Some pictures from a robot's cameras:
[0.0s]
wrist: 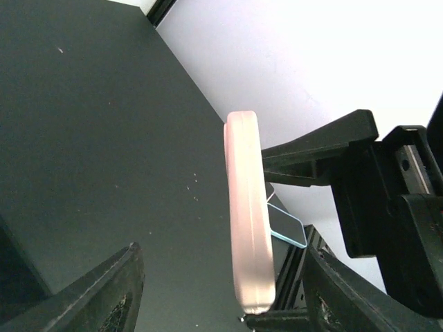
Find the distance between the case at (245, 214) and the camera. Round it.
The camera is 3 inches from the case at (245, 214).
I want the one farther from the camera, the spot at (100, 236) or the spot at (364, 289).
The spot at (100, 236) lies farther out.
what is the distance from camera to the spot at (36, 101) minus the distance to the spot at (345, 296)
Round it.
By about 12 inches.
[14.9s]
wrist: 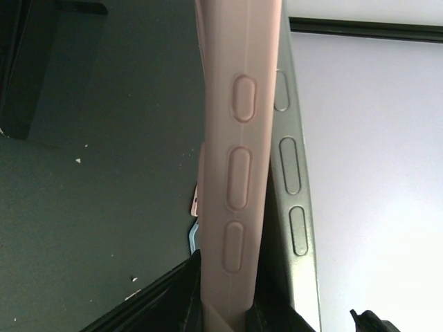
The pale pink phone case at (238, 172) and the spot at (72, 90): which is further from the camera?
My answer is the spot at (72, 90).
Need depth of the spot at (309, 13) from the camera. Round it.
The camera is 29 inches from the spot at (309, 13).
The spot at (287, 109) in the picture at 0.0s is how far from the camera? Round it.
Looks like 27 inches.
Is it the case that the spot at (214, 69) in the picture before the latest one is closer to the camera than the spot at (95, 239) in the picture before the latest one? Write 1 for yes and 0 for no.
0
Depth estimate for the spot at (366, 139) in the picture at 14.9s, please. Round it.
28 inches or so.
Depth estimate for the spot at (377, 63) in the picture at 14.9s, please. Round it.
I'd estimate 28 inches.
